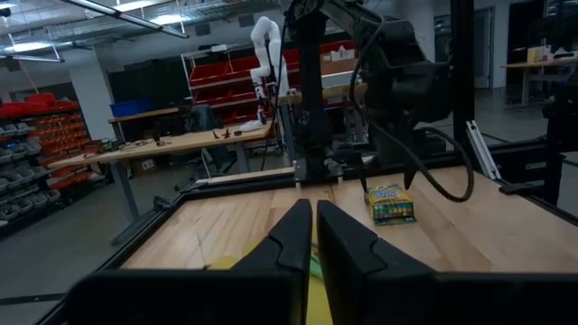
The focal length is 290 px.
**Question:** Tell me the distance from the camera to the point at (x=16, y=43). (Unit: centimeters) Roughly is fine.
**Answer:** 495 cm

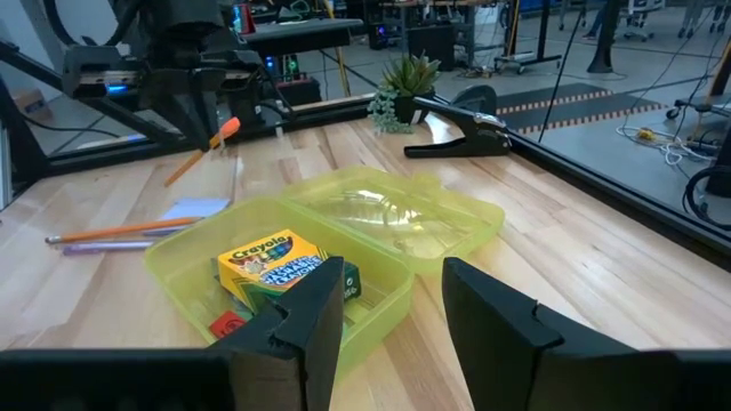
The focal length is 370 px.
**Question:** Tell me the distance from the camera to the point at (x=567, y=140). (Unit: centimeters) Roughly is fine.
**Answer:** 236 cm

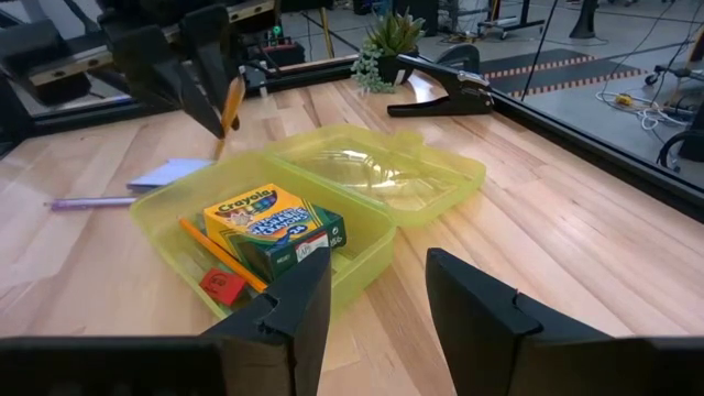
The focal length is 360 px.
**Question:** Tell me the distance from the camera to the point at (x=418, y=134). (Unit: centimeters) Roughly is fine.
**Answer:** 43 cm

